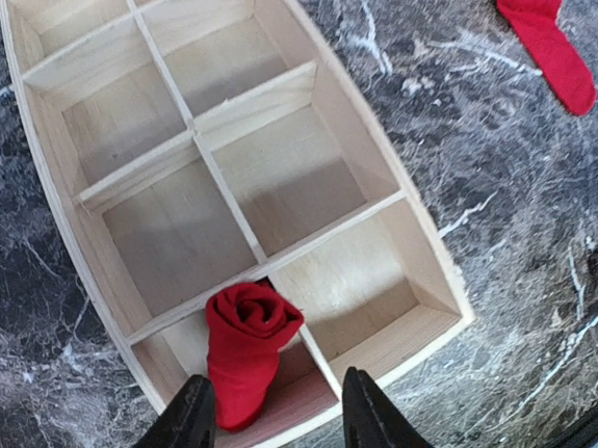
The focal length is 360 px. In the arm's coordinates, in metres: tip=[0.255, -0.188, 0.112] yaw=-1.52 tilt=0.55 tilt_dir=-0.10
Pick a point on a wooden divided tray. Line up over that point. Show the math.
Wooden divided tray: pixel (225, 154)
Spot straight below the gripper: (267, 343)
Error right in the image ≈ -0.019 m
Error up in the image ≈ 0.094 m
Image right, in the arm's axes = (cos(yaw), sin(yaw)) = (cos(-1.52), sin(-1.52)) = (0.051, -0.999)
Image up, in the arm's axes = (-sin(yaw), cos(yaw)) = (0.999, 0.051)
Move = error right · image right + error up · image up = -0.019 · (0.051, -0.999) + 0.094 · (0.999, 0.051) = (0.093, 0.024) m
Goal = tip + move = (0.255, -0.188) + (0.093, 0.024) = (0.348, -0.164) m
Distance to move = √(0.093² + 0.024²) = 0.096 m
Lined up before the move (within 0.02 m)? 0.096 ≥ 0.02, so no
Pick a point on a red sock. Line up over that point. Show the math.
Red sock: pixel (527, 3)
Spot straight below the gripper: (267, 343)
Error right in the image ≈ 0.243 m
Error up in the image ≈ 0.244 m
Image right, in the arm's axes = (cos(yaw), sin(yaw)) = (cos(-1.52), sin(-1.52)) = (0.051, -0.999)
Image up, in the arm's axes = (-sin(yaw), cos(yaw)) = (0.999, 0.051)
Move = error right · image right + error up · image up = 0.243 · (0.051, -0.999) + 0.244 · (0.999, 0.051) = (0.256, -0.230) m
Goal = tip + move = (0.255, -0.188) + (0.256, -0.230) = (0.511, -0.418) m
Distance to move = √(0.256² + (-0.230)²) = 0.344 m
Lined up before the move (within 0.02 m)? 0.344 ≥ 0.02, so no
